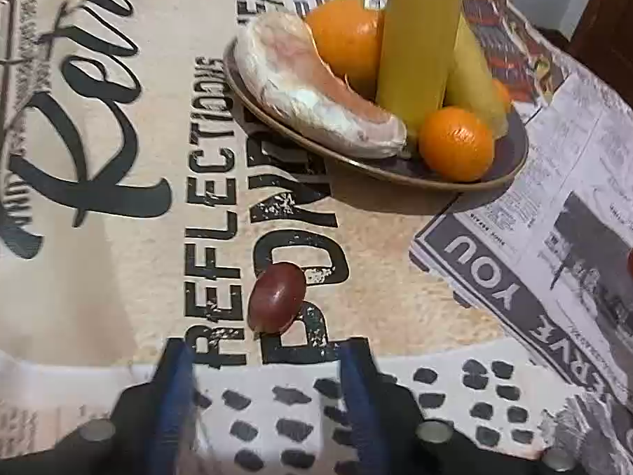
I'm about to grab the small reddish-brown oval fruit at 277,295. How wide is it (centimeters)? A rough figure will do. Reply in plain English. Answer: Edge to edge, the small reddish-brown oval fruit at 277,295 spans 2 centimeters.
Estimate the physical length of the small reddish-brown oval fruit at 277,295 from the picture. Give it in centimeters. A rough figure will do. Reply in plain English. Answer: Lengthwise, the small reddish-brown oval fruit at 277,295 comes in at around 3 centimeters.
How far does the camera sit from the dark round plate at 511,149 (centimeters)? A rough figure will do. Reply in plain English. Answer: The camera sees the dark round plate at 511,149 at a depth of 22 centimeters.
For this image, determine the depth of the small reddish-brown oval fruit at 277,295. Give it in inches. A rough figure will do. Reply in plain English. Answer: The small reddish-brown oval fruit at 277,295 has a depth from the camera of 6 inches.
